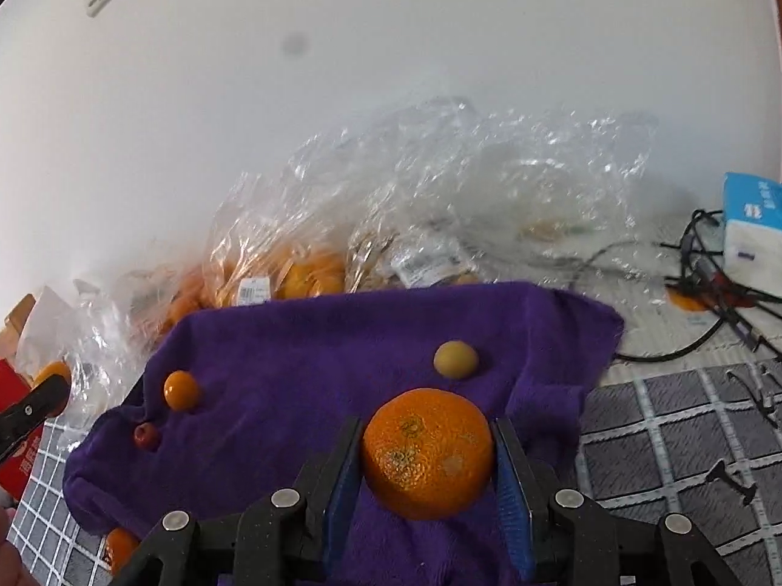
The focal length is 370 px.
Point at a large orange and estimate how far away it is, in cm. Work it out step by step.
Position in the image: (428, 446)
Opposite edges: (361, 454), (492, 454)
Size in the image = 492 - 361 = 131 px
Actual size: about 3.6 cm
Distance = focal length * actual size / size in the image = 370 * 3.6 / 131 = 10.2 cm
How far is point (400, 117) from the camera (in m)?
0.313
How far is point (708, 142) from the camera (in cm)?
28.0
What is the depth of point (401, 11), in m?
0.252
